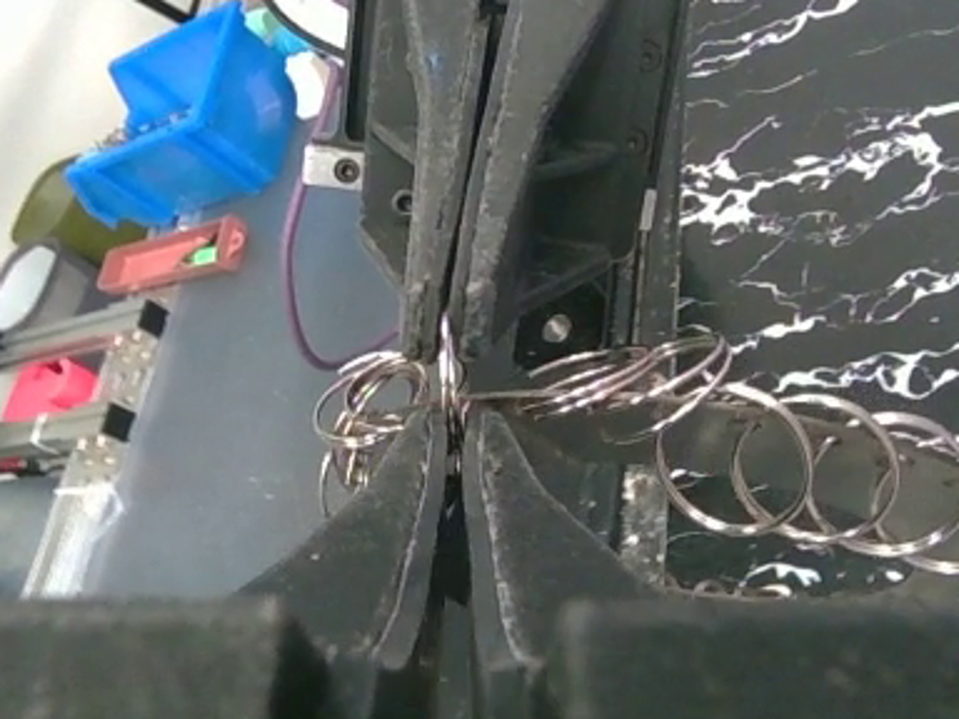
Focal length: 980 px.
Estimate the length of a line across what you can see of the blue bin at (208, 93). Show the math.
True size ≈ 24.7 cm
Edges: (69, 183), (286, 75)
Size in the image = sqrt((286 - 69)^2 + (183 - 75)^2) = 242 px
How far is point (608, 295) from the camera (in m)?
0.219
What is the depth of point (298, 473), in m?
0.737
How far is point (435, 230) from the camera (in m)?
0.150
